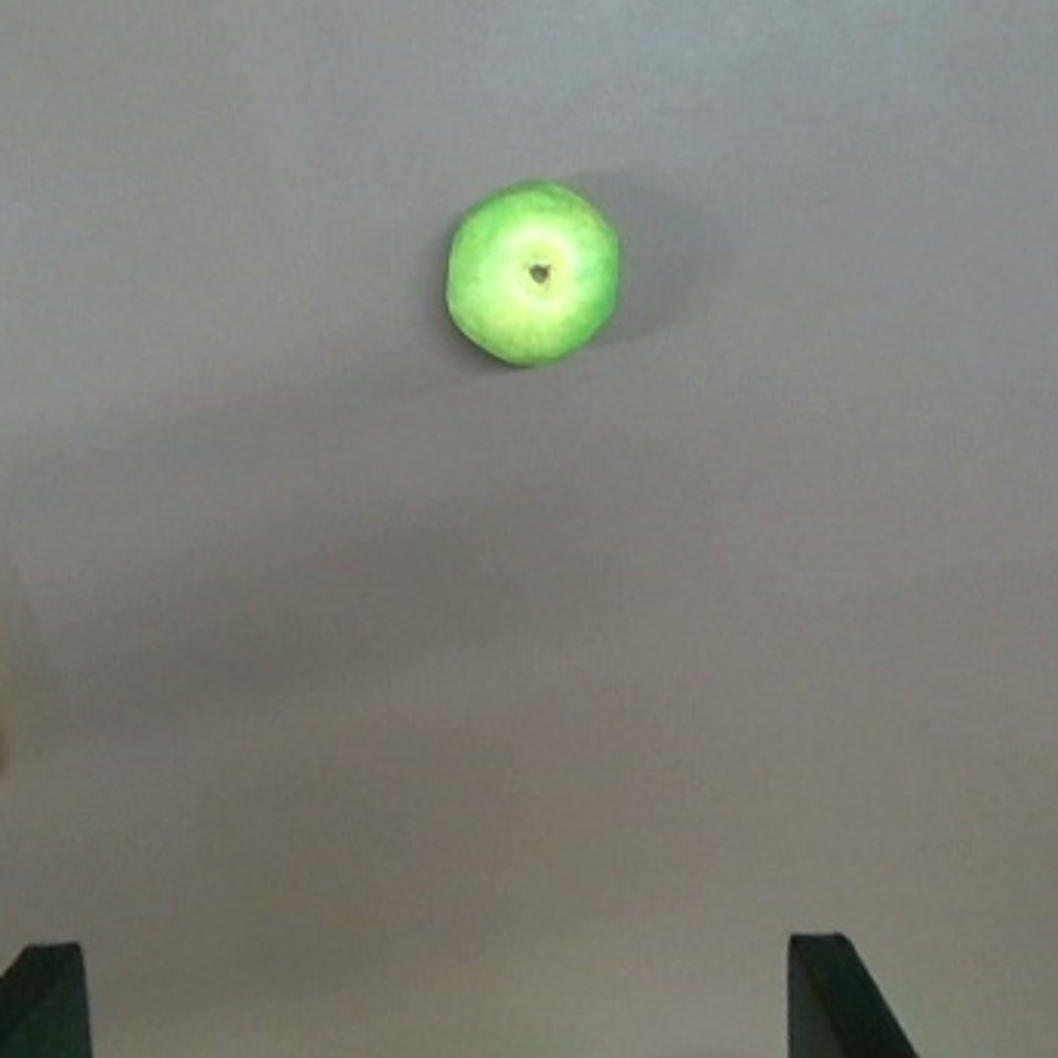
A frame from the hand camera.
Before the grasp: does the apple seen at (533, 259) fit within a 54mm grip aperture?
No.
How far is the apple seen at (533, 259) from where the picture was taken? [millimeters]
486mm.
